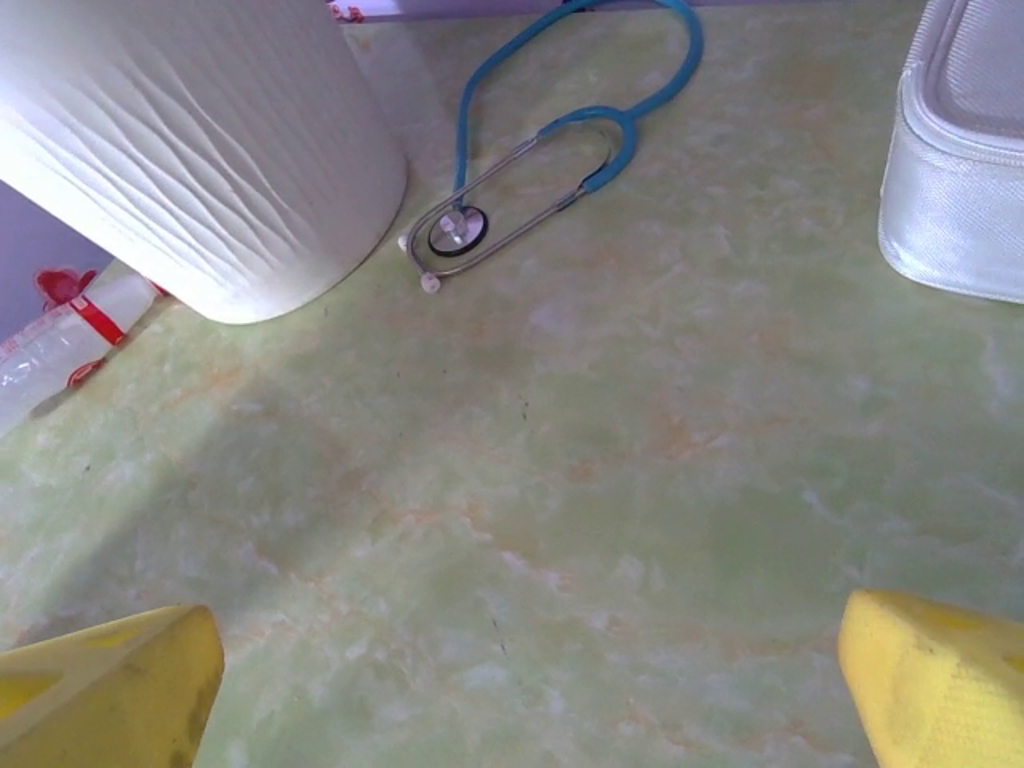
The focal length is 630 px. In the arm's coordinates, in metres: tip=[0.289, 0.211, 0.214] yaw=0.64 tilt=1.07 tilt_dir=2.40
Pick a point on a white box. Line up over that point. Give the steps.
White box: at (951, 223)
Going straight down, the gripper lands at: (696, 738)
Gap right in the image ≈ 0.151 m
Gap up in the image ≈ 0.188 m
Image right, in the arm's axes = (cos(yaw), sin(yaw)) = (cos(0.64), sin(0.64)) = (0.802, 0.597)
Image up, in the arm's axes = (-sin(yaw), cos(yaw)) = (-0.597, 0.802)
Move = gap right * image right + gap up * image up = 0.151 * (0.802, 0.597) + 0.188 * (-0.597, 0.802) = (0.009, 0.241) m
Goal = tip + move = (0.289, 0.211) + (0.009, 0.241) = (0.298, 0.452) m
Length of the move = sqrt(0.009^2 + 0.241^2) = 0.241 m
Lined up before the move (within 0.02 m)? 0.241 >= 0.02, so no
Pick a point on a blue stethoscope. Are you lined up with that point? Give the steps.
Blue stethoscope: at (456, 224)
Going straight down, the gripper lands at: (696, 738)
Gap right in the image ≈ -0.106 m
Gap up in the image ≈ 0.320 m
Image right, in the arm's axes = (cos(yaw), sin(yaw)) = (cos(0.64), sin(0.64)) = (0.802, 0.597)
Image up, in the arm's axes = (-sin(yaw), cos(yaw)) = (-0.597, 0.802)
Move = gap right * image right + gap up * image up = -0.106 * (0.802, 0.597) + 0.320 * (-0.597, 0.802) = (-0.276, 0.193) m
Goal = tip + move = (0.289, 0.211) + (-0.276, 0.193) = (0.013, 0.404) m
Length of the move = sqrt((-0.276)^2 + 0.193^2) = 0.337 m
Lined up (within 0.02 m)? 0.337 >= 0.02, so no
